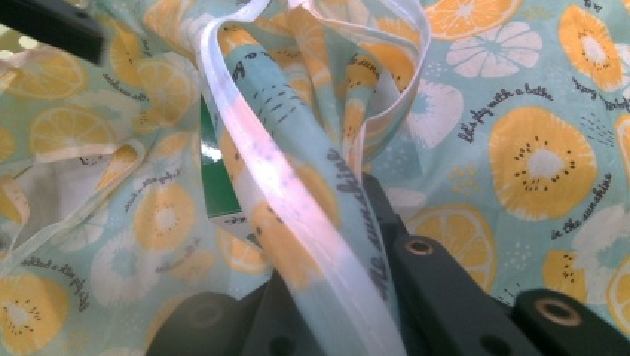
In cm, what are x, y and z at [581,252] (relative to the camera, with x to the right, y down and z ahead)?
(14.0, 3.9, 16.7)

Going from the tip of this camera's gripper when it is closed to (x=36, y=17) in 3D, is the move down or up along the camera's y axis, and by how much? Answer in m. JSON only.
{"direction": "up", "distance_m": 0.072}

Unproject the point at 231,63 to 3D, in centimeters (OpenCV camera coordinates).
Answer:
(-2.6, -3.6, 10.1)

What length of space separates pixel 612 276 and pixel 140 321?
0.25 meters

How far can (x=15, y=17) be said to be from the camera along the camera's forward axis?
13.4cm

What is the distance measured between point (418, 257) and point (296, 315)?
29 mm

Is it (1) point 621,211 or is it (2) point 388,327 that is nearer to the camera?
(2) point 388,327

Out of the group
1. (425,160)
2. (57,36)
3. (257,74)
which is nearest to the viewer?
(257,74)

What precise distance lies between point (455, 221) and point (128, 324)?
7.63 inches

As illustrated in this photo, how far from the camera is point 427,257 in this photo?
2.77 inches

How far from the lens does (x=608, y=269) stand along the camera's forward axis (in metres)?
0.16

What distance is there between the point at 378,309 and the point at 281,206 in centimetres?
2.9

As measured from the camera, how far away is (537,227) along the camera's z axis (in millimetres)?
172

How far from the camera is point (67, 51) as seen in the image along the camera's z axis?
0.14 m

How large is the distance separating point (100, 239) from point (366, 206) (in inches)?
7.97

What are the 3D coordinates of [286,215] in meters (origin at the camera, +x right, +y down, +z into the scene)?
(-0.006, 0.008, 0.071)

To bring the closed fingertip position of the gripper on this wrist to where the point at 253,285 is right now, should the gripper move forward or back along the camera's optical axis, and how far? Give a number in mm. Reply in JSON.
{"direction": "forward", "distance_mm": 70}

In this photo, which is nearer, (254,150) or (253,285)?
(254,150)

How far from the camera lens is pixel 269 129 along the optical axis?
0.293 ft

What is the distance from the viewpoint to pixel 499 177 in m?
0.18

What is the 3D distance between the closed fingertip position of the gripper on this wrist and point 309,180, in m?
0.03

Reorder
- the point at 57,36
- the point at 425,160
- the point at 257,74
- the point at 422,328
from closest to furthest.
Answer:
1. the point at 422,328
2. the point at 257,74
3. the point at 57,36
4. the point at 425,160

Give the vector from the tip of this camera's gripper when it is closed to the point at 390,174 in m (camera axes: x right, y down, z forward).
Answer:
(0.035, -0.008, 0.076)

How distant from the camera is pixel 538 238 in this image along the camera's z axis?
0.17 metres

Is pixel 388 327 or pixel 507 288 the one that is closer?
pixel 388 327

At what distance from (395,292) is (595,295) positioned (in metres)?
0.16

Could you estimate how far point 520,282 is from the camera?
168 millimetres
